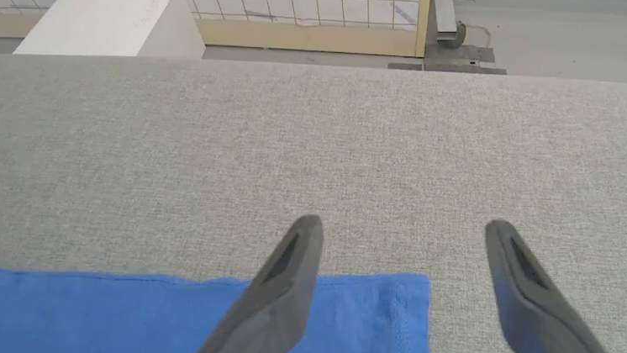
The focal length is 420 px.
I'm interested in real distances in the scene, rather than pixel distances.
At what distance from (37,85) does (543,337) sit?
0.41 meters

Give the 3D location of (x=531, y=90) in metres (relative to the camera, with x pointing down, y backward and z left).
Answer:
(-0.071, -0.316, -0.177)

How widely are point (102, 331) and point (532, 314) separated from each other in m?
0.23

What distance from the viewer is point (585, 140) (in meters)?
0.28

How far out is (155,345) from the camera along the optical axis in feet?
0.73

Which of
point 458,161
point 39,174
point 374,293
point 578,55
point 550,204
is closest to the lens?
point 374,293

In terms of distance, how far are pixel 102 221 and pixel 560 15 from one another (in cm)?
103.3

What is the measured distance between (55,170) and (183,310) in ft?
0.48

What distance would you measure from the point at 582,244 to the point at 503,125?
0.346ft

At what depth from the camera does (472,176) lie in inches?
10.41

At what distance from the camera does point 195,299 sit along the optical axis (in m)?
0.23

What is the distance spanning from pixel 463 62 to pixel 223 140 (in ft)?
2.30

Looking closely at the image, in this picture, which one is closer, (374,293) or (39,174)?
(374,293)

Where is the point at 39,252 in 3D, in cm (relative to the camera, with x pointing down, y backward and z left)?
(4.4, -26.6, 15.6)

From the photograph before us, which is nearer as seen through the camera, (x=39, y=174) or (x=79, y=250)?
(x=79, y=250)

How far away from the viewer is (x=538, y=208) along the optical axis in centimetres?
24.4

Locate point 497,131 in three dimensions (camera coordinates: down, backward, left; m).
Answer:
(-0.034, -0.289, -0.135)

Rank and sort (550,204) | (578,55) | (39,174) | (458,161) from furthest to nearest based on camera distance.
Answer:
(578,55)
(39,174)
(458,161)
(550,204)

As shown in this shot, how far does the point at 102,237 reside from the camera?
0.877 ft

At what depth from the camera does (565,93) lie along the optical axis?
12.21 inches

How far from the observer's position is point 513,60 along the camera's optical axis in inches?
33.29

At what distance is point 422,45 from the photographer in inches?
33.57
